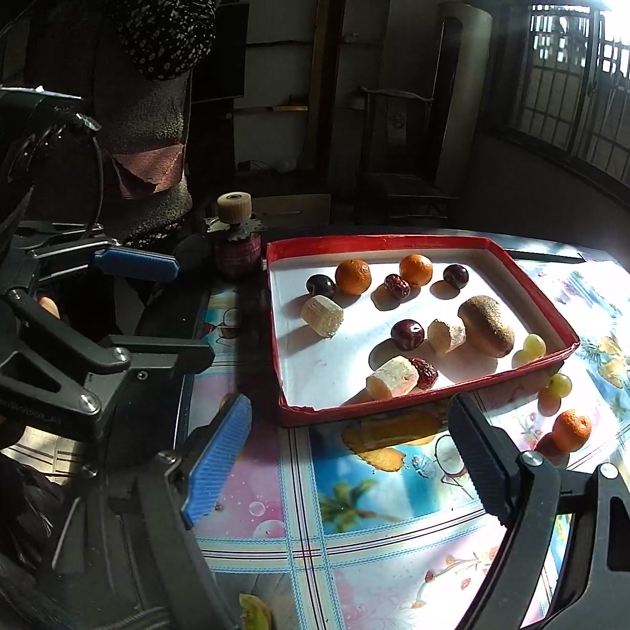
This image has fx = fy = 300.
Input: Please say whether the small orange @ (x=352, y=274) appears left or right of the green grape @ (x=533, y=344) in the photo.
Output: left
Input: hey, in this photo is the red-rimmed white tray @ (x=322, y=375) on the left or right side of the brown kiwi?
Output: left
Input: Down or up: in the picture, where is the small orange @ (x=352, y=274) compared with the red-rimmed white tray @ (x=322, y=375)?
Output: up
